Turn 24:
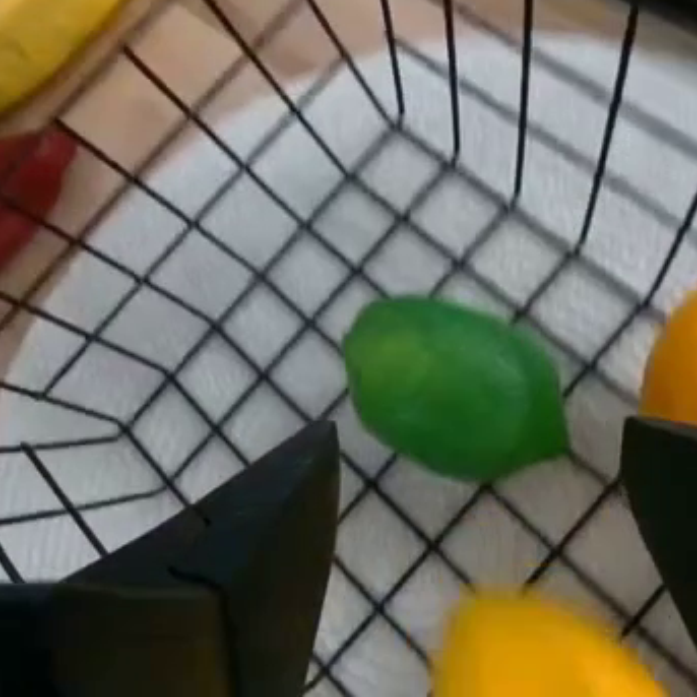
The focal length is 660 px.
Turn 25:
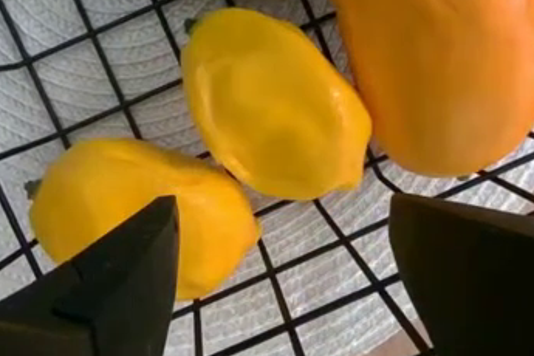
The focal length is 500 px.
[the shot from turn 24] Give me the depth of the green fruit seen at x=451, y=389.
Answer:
I'd estimate 18.0 centimetres.
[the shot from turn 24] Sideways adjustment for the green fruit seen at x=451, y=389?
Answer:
0.3 centimetres left, roughly.
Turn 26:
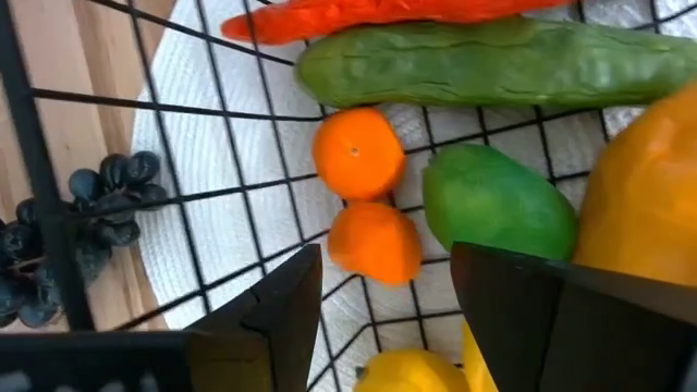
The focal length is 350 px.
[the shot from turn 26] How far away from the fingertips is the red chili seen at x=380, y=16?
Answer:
9.0 centimetres from the fingertips.
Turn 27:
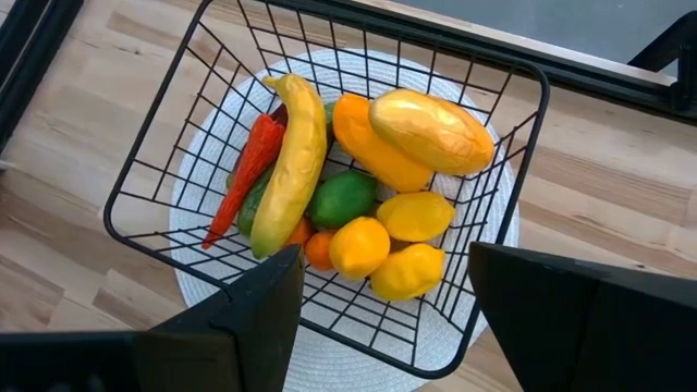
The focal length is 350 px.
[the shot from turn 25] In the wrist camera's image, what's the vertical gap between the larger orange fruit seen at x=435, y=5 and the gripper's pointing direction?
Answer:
That's 4.0 centimetres up, gripper frame.
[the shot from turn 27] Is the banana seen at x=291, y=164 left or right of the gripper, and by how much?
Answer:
Maybe 6.8 centimetres left.
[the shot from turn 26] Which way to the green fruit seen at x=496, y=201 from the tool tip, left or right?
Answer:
Right, as far as I can tell.
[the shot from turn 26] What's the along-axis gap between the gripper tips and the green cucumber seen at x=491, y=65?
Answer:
The green cucumber seen at x=491, y=65 is 4.6 centimetres ahead.
